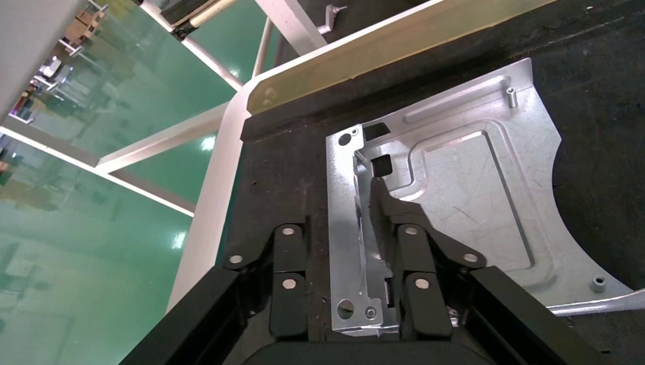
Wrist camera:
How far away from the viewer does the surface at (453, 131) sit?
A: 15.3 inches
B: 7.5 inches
B
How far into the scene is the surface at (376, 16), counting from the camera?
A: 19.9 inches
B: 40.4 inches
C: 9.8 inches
B
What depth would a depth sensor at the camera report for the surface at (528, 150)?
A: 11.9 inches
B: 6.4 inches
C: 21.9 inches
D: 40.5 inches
B
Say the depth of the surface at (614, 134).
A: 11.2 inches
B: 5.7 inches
B
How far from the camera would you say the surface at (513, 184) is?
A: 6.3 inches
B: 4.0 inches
A
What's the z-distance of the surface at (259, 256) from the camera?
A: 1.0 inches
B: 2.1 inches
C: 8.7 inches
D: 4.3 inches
D
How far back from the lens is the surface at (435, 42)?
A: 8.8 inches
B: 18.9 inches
A
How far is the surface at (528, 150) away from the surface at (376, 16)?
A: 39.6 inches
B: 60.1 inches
A
